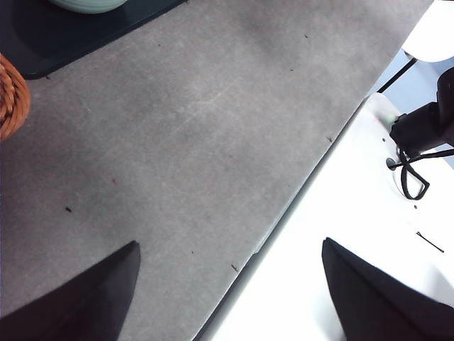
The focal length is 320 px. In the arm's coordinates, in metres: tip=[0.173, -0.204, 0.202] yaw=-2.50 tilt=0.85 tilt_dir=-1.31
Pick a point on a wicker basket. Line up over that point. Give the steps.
Wicker basket: pixel (15, 92)
Spot straight below the gripper: (150, 284)
Offset right in the picture ~ -0.114 m
Offset up in the picture ~ 0.114 m
Picture right, in the arm's axes = (cos(yaw), sin(yaw)) = (cos(-2.50), sin(-2.50)) = (-0.801, -0.598)
Picture up, in the arm's axes = (-sin(yaw), cos(yaw)) = (0.598, -0.801)
Move = offset right * picture right + offset up * picture up = -0.114 * (-0.801, -0.598) + 0.114 * (0.598, -0.801) = (0.159, -0.023) m
New position = tip + move = (0.173, -0.204) + (0.159, -0.023) = (0.332, -0.227) m
Distance to move = sqrt(0.159**2 + (-0.023)**2) = 0.161 m
Lined up before moving (within 0.02 m)? 0.161 >= 0.02, so no
